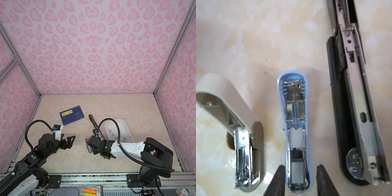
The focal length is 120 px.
**Question:** From where this photo was taken, how far away is the blue stapler at (295, 114)?
**Answer:** Approximately 0.120 metres.

**Question:** From where this photo was taken, how far away is the spot at (365, 150)?
**Answer:** Approximately 0.094 metres.

**Question:** From where this photo was taken, how far away is the spot at (294, 132)?
**Answer:** Approximately 0.121 metres.

